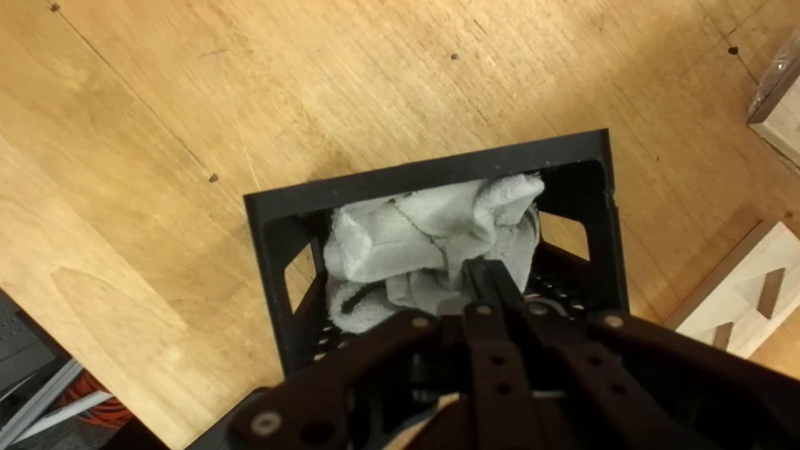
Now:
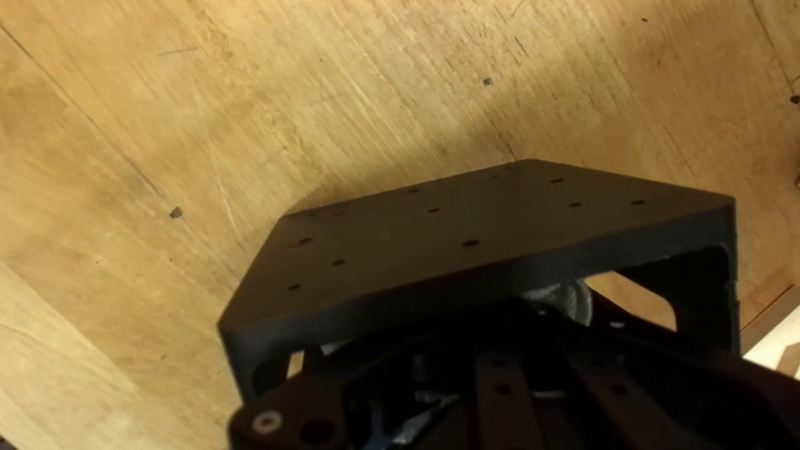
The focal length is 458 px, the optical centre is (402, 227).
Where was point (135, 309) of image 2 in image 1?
[184, 258]
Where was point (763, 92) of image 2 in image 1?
[701, 47]
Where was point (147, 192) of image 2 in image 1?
[192, 163]
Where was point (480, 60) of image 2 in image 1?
[446, 40]
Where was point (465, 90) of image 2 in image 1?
[436, 65]
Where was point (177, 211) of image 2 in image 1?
[214, 177]
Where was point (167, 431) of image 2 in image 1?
[211, 364]
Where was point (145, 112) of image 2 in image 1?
[190, 100]
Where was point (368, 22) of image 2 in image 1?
[354, 18]
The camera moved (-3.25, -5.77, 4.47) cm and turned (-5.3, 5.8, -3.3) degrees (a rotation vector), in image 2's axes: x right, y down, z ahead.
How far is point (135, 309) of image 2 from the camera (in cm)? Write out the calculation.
In image 1: (184, 258)
Lens distortion: small
Corrected for the turn = (184, 258) rotated by (5.3, -5.8, 3.3) degrees = (124, 201)
Disparity in y = 201 − 309 = -108 px
Pixels from centre = 201 − 227 = -26 px
Depth = (focal length × move down − pixels from centre × move ahead) ÷ disparity = (458 × (-5.77) − (-26) × 4.47) ÷ (-108) = (-2642.66 − (-116.22)) ÷ (-108) = -2526.44 ÷ (-108) = 23.4 cm
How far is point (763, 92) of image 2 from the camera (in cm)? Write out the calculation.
In image 1: (701, 47)
Lens distortion: small
Corrected for the turn = (701, 47) rotated by (5.3, -5.8, 3.3) degrees = (659, 25)
Disparity in x = 659 − 763 = -104 px
Pixels from centre = 659 − 402 = 257 px
Depth = (focal length × move right − pixels from centre × move ahead) ÷ disparity = (458 × (-3.25) − 257 × 4.47) ÷ (-104) = (-1488.5 − 1148.79) ÷ (-104) = -2637.29 ÷ (-104) = 25.4 cm
